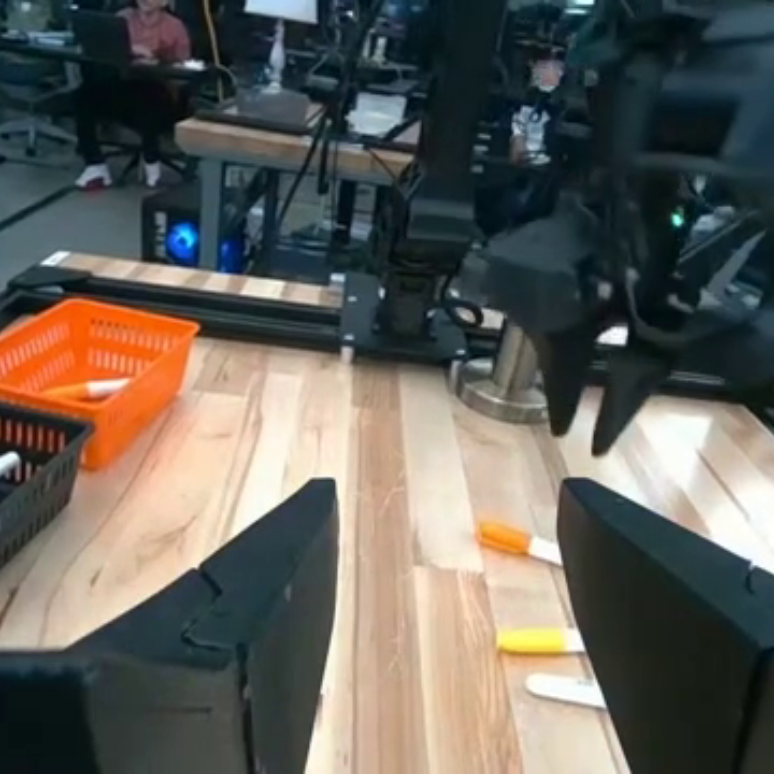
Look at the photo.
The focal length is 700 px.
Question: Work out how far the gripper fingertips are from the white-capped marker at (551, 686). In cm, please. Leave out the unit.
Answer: 28.4

